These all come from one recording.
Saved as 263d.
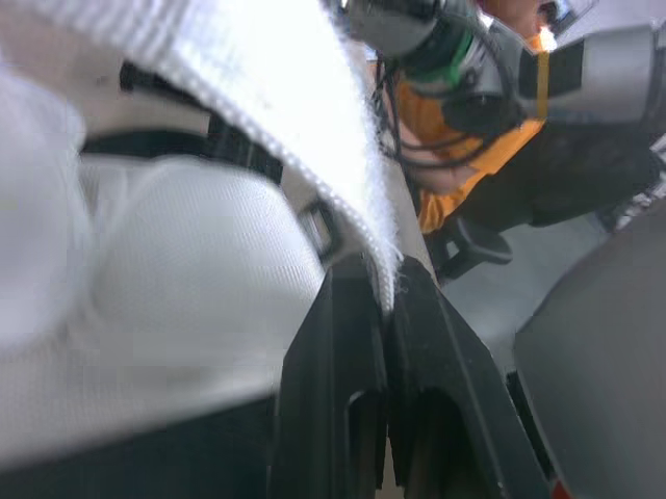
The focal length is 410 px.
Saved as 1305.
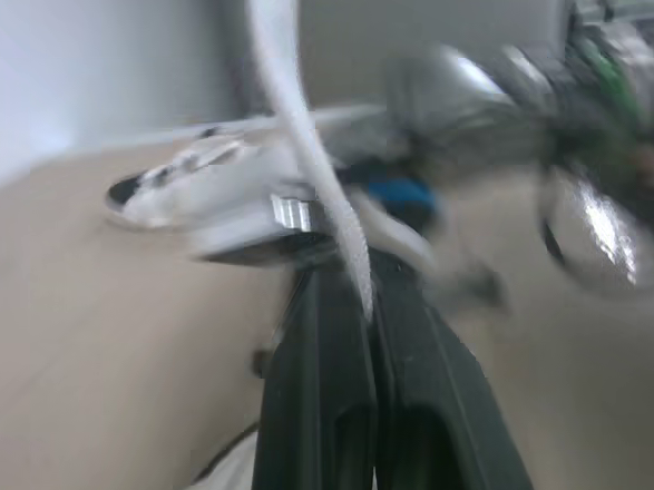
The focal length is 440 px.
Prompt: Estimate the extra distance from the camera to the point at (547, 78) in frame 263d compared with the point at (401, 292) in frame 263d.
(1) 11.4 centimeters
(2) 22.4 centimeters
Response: 2

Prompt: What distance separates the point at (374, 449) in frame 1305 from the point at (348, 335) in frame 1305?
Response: 1.6 centimeters

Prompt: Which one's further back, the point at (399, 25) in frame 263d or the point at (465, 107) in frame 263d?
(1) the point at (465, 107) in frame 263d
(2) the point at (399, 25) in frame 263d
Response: 1

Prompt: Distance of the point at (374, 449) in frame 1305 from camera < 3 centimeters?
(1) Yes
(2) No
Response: 2

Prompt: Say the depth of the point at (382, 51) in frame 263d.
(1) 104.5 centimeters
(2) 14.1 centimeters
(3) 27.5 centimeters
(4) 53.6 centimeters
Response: 3

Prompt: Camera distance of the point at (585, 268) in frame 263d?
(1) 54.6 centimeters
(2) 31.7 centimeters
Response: 2

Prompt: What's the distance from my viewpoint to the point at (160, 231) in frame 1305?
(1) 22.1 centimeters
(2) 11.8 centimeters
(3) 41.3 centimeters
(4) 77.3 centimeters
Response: 3

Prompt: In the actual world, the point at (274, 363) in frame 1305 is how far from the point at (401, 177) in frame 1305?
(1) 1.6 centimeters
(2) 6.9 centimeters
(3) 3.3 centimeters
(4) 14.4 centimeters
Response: 4

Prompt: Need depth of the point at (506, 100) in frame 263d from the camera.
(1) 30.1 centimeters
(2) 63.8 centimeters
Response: 1

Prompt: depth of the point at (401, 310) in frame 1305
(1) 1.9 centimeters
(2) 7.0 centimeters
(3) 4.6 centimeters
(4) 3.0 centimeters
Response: 2

